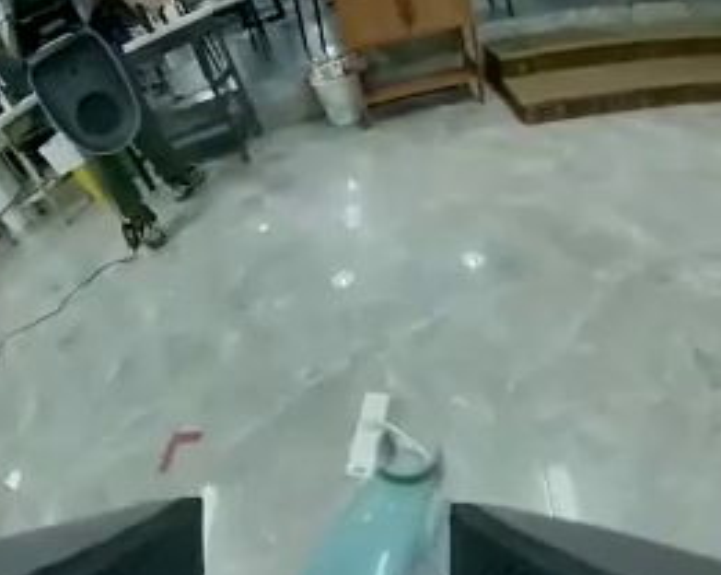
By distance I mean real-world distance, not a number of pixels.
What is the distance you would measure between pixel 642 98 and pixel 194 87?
2.183m

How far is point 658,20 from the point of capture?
1.713m

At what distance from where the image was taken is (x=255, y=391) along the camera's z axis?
40.32 inches

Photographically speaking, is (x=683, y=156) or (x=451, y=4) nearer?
(x=683, y=156)

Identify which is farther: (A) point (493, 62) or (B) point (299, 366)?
(A) point (493, 62)

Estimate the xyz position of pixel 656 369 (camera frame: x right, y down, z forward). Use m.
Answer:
(0.638, 0.168, 0.801)

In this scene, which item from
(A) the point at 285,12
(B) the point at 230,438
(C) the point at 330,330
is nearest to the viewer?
(B) the point at 230,438

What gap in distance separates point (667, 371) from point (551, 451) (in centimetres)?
32.1

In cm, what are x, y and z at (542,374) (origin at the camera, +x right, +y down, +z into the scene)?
(39.8, 18.6, 87.0)

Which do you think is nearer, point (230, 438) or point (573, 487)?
point (573, 487)

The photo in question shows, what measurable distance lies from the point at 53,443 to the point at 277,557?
84.2 cm

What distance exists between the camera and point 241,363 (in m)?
1.103

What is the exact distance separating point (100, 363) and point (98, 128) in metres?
0.883

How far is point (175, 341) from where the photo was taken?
123.1 cm

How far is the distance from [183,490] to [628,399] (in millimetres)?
997

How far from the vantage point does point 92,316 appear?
4.778 ft

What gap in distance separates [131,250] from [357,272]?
45.81 inches

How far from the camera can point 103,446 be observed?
99.7cm

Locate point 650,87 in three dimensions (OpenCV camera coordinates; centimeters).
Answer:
(120.5, -82.6, 148.3)

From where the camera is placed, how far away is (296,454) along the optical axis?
0.871m

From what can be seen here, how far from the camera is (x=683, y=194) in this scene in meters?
1.136

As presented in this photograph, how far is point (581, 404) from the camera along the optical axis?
0.797 metres

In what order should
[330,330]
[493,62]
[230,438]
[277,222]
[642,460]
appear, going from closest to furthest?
1. [642,460]
2. [230,438]
3. [330,330]
4. [277,222]
5. [493,62]
